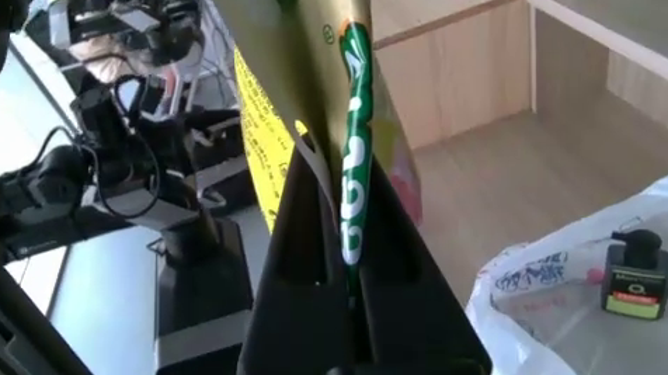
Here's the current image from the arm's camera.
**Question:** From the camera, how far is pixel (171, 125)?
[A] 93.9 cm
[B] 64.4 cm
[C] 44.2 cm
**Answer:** [B]

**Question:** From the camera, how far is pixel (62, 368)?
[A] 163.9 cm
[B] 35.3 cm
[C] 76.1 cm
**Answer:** [B]

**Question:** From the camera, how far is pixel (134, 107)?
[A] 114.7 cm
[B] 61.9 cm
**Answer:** [B]

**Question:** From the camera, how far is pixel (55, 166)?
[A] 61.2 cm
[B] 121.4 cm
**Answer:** [A]

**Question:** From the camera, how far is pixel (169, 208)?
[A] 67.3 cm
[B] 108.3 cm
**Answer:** [A]

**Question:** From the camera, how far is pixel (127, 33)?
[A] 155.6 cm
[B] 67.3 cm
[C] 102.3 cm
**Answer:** [A]

